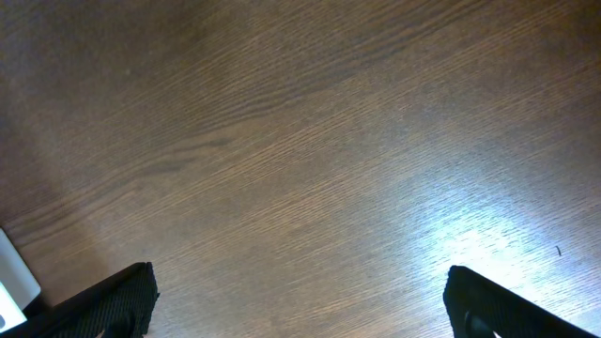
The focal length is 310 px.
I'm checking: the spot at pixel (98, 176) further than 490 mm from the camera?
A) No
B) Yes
A)
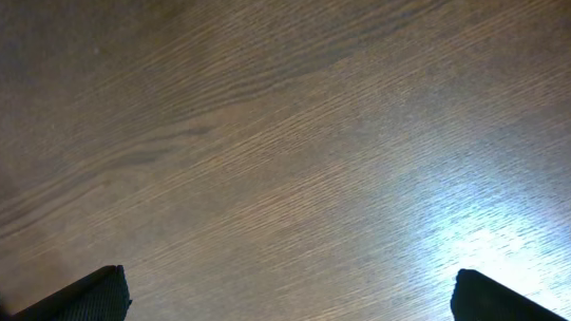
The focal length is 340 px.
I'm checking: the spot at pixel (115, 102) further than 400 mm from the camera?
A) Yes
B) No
B)
